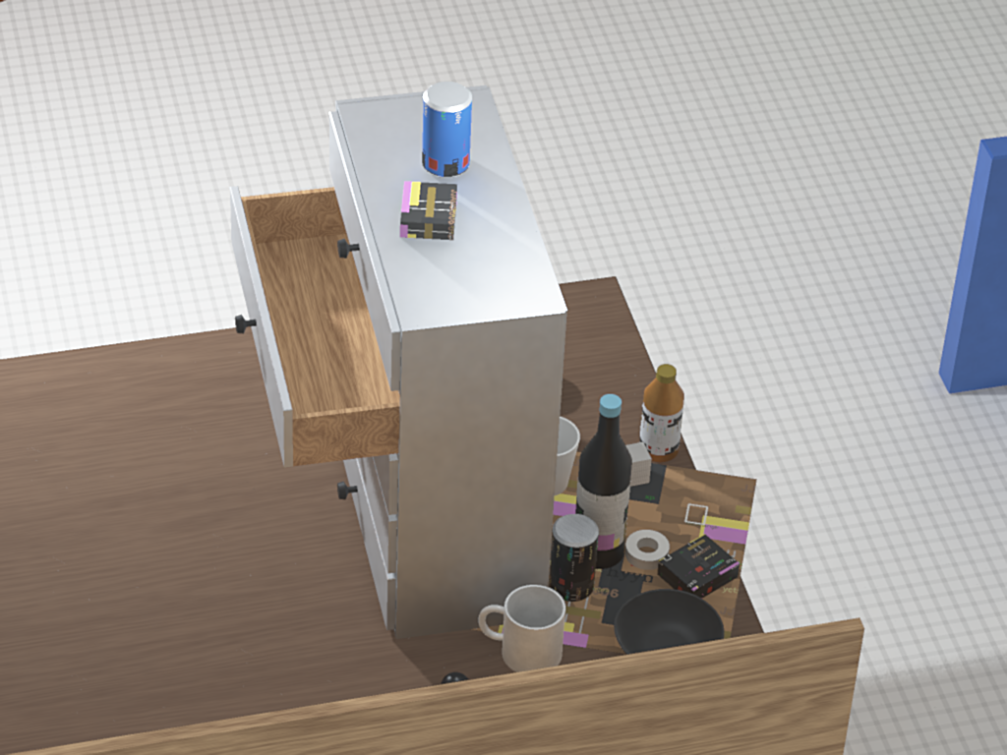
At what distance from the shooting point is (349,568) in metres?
4.507

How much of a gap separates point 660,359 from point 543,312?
5.787 ft

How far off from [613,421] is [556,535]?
0.188 meters

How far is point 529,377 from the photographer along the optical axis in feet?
13.501

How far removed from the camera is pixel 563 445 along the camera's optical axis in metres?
4.639

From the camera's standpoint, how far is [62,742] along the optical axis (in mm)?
4244

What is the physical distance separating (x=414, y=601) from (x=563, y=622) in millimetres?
214

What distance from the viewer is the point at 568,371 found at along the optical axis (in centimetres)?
483.9

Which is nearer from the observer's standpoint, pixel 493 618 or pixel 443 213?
pixel 443 213

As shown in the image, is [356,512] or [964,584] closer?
[356,512]

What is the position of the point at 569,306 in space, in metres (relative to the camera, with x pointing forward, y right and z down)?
(4.952, 0.106, -0.114)

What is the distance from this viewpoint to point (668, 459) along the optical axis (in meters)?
4.695

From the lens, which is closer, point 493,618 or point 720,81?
point 493,618

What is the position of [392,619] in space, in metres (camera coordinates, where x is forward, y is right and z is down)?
(4.395, -0.157, 0.345)

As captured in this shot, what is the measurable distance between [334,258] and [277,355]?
348mm

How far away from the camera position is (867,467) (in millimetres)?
5599

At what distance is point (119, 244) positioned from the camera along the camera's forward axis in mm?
5979
